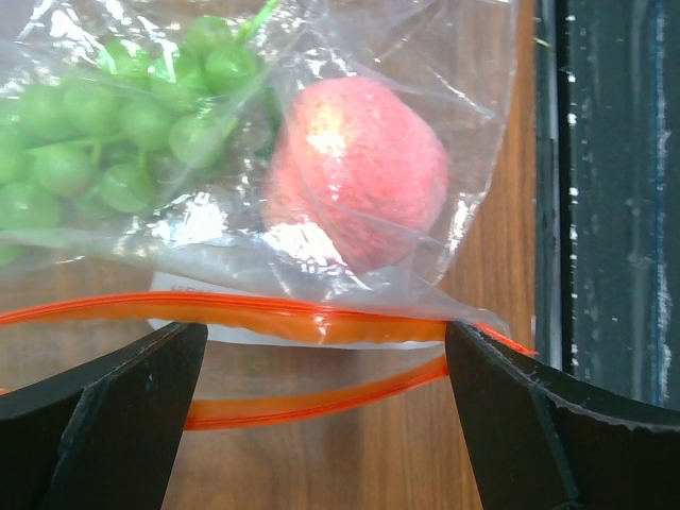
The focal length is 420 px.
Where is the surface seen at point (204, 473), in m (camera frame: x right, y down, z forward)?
(-0.067, 0.100, 0.192)

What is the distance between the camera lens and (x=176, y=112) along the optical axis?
0.164 m

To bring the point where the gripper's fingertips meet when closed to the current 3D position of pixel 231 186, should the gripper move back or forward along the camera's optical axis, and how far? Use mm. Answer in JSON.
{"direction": "forward", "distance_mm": 21}

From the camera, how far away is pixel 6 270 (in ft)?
0.555

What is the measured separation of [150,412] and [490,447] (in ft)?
0.286

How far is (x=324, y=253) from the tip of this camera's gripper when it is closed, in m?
0.028

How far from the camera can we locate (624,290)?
0.249 metres

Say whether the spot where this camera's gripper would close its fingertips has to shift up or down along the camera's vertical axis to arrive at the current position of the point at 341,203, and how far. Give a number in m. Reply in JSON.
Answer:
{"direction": "up", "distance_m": 0.045}

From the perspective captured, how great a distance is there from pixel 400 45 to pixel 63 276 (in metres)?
0.193

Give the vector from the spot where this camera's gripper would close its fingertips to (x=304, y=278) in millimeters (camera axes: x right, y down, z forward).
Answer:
(-9, -16, 16)

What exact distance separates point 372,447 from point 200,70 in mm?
194

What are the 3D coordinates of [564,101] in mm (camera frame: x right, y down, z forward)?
(127, -91, 239)

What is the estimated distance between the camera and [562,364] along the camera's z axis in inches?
9.52

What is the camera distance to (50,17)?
6.62 inches

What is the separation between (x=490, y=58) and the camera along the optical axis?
0.740 ft

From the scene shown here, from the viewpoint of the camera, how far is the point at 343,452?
0.209 meters

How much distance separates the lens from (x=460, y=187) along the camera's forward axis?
8.75 inches

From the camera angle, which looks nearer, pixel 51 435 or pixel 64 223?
pixel 51 435

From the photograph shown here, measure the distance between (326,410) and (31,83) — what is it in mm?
187

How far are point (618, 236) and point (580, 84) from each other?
0.093 m

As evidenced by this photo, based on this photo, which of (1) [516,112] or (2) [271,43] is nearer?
(2) [271,43]

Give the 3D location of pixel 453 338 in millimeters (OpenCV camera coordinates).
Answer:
(36, 27, 139)

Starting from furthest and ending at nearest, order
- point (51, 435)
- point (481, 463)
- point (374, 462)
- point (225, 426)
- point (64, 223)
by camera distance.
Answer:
point (374, 462)
point (225, 426)
point (64, 223)
point (481, 463)
point (51, 435)

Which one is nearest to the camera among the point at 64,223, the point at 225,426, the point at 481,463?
the point at 481,463

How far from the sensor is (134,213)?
161 mm

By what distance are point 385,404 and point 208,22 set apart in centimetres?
19.9

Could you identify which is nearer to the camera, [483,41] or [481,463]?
[481,463]
